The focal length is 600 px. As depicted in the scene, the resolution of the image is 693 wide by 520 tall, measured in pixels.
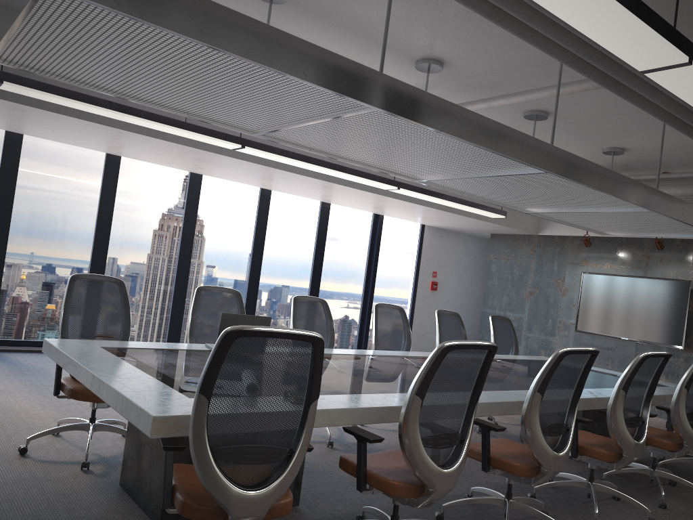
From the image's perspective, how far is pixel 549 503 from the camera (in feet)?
13.7

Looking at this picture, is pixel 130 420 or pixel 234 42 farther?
pixel 234 42

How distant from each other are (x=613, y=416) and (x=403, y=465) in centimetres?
166

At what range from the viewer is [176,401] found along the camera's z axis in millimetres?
2580

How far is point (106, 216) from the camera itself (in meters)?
7.75

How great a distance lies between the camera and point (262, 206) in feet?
30.1

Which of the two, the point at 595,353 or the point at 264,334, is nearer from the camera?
the point at 264,334

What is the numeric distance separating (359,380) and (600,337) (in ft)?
21.9

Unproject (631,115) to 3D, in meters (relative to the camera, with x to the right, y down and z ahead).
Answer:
(2.85, -1.44, 5.99)

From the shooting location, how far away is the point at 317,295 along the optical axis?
989 cm

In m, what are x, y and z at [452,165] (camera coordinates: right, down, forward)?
(0.80, -0.71, 4.51)

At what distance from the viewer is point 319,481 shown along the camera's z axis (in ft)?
13.2

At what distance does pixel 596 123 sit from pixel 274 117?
411cm

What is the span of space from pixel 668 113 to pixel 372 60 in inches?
97.4

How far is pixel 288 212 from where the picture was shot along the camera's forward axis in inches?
373

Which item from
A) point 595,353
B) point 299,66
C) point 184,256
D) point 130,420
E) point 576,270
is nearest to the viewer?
point 130,420

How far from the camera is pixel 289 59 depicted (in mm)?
2853

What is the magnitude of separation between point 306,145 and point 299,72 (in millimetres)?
1594

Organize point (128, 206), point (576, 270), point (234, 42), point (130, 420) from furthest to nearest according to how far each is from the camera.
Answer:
1. point (576, 270)
2. point (128, 206)
3. point (234, 42)
4. point (130, 420)

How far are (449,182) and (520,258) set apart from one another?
576 cm

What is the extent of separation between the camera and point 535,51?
4.77 metres

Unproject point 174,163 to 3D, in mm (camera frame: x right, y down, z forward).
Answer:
(-2181, -1226, 7631)

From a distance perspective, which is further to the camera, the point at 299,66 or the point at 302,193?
the point at 302,193
